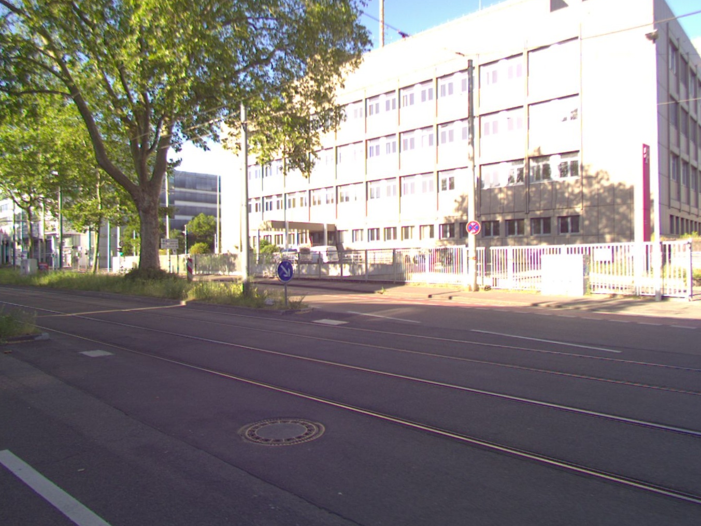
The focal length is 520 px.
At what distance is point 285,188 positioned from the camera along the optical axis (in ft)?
223

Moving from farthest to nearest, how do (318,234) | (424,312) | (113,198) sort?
(318,234)
(113,198)
(424,312)

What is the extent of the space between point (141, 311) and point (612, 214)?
37.8 meters

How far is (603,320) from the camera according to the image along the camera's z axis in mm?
13063

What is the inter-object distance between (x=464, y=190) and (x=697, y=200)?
2395cm

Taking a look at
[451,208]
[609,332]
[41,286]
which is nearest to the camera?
[609,332]

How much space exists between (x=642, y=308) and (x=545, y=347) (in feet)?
30.4

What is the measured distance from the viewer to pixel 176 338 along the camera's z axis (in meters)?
10.2

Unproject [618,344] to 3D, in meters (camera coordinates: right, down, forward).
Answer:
(4.62, 1.37, 9.11)

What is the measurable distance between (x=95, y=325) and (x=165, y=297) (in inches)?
249

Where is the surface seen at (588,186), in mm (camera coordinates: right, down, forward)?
(19429, -6055, 42849)

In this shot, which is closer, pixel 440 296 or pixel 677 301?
pixel 677 301

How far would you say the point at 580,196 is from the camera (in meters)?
43.2

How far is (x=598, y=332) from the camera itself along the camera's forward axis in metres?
10.8

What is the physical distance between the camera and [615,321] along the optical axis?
12.9 metres

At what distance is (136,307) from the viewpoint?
17643 millimetres

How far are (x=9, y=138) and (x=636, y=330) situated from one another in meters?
39.1

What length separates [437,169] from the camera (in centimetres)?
5228

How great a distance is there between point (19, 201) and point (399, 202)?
115 feet

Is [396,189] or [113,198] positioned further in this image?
[396,189]

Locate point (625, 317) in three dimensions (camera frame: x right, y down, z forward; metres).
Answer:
(7.33, 1.41, 14.07)

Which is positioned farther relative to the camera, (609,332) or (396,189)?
(396,189)

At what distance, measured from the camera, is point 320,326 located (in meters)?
12.0
